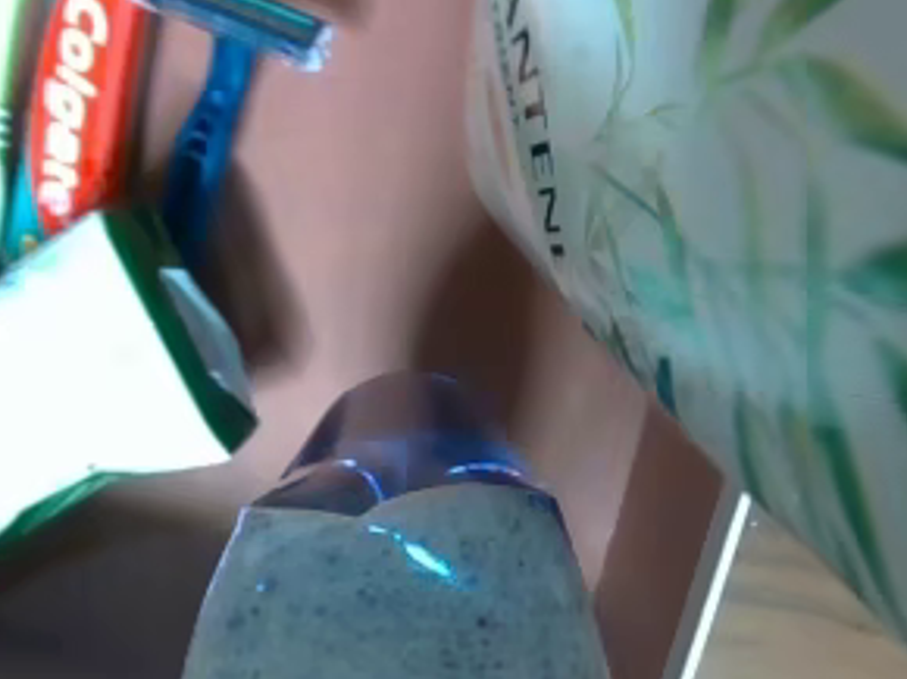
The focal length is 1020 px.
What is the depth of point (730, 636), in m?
0.251
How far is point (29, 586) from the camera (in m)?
0.266
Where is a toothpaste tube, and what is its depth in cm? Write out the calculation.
Pixel: (82, 82)
Endpoints: (37, 69), (139, 86)
Apparent size = √((139 - 37)² + (86 - 69)²) = 103 px
True size ≈ 2.2 cm
Depth = focal length × true size / apparent size = 1020 × 2.2 / 103 = 21.8 cm
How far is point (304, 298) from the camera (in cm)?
24.4
